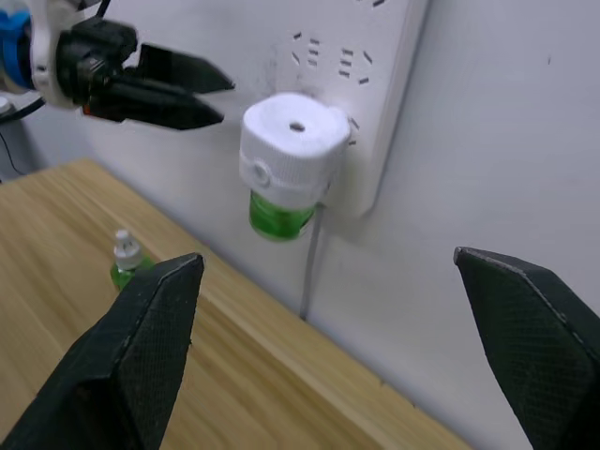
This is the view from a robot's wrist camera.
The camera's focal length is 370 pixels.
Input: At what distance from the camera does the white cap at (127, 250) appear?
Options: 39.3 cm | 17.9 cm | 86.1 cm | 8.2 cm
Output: 39.3 cm
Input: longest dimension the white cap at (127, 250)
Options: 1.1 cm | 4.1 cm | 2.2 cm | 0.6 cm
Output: 4.1 cm
